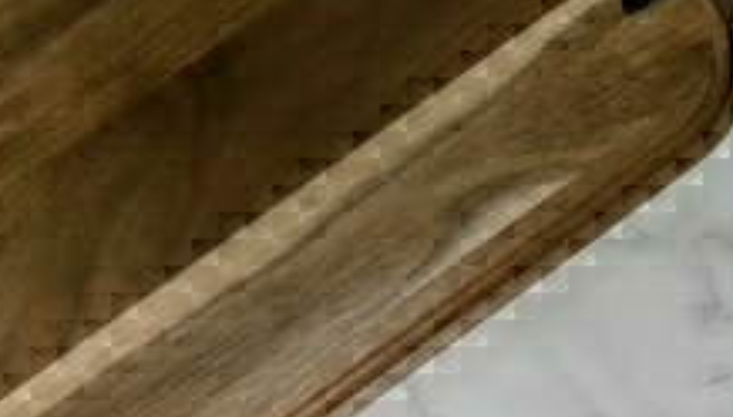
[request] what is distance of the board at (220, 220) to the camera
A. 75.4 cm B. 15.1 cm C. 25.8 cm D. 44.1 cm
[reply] D
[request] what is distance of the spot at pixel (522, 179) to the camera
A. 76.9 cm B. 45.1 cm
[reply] B
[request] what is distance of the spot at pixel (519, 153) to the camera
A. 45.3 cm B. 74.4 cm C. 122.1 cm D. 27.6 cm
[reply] A
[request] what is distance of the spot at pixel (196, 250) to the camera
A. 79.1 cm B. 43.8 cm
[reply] B
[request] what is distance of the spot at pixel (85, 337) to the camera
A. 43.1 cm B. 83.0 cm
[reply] A
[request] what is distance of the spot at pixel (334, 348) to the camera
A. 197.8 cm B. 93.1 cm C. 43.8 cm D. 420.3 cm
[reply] C
